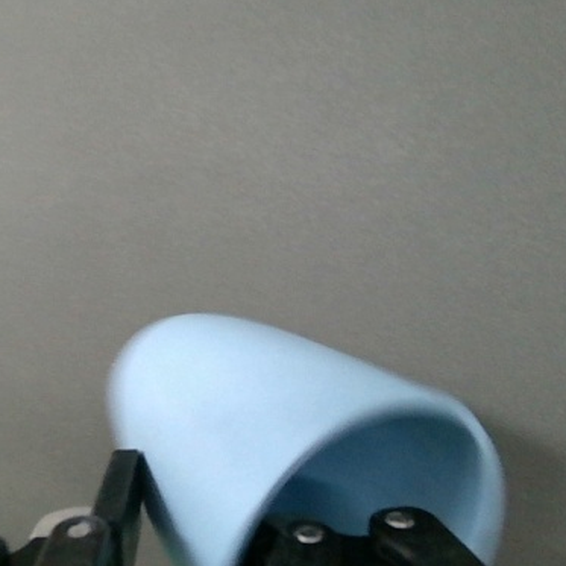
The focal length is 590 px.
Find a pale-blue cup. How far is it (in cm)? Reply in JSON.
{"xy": [252, 419], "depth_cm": 14.1}
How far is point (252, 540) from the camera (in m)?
0.11
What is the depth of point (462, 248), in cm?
18.8
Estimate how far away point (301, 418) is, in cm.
13.7
